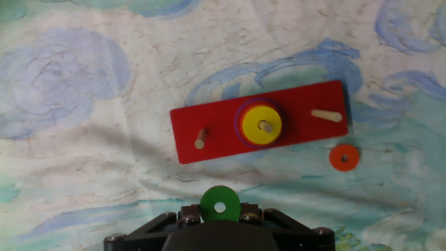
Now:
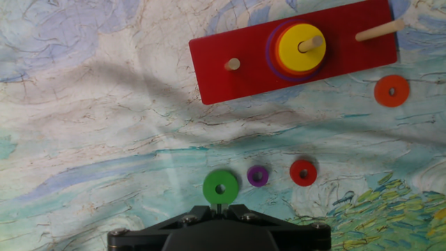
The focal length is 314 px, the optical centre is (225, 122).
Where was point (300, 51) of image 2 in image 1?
[259, 127]
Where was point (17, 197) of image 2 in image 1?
[18, 235]
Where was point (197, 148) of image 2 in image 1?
[174, 199]
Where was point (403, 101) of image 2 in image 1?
[354, 166]
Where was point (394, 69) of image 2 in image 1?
[347, 138]
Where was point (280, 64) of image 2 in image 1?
[244, 135]
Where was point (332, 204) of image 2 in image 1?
out of view
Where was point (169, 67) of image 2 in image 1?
[152, 131]
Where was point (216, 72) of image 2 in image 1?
[192, 137]
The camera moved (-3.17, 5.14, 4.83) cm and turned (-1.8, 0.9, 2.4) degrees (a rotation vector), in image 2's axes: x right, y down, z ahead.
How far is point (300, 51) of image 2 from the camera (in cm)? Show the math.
Same point in image 1: (259, 127)
Lens distortion: small
Corrected for the turn = (259, 127) rotated by (1.8, -0.9, -2.4) degrees = (254, 116)
Shift in y = 116 − 51 = 65 px
Pixels from centre = 116 − 122 = -6 px
Depth = (focal length × move down − pixels from centre × move ahead) ÷ shift = (314 × 5.14 − (-6) × 4.83) ÷ 65 = (1613.96 − (-28.98)) ÷ 65 = 1642.94 ÷ 65 = 25.3 cm
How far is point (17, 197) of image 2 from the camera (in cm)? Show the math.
Same point in image 1: (18, 235)
Lens distortion: small
Corrected for the turn = (18, 235) rotated by (1.8, -0.9, -2.4) degrees = (18, 234)
Shift in y = 234 − 197 = 37 px
Pixels from centre = 234 − 122 = 112 px
Depth = (focal length × move down − pixels from centre × move ahead) ÷ shift = (314 × 5.14 − 112 × 4.83) ÷ 37 = (1613.96 − 540.96) ÷ 37 = 1073 ÷ 37 = 29.0 cm
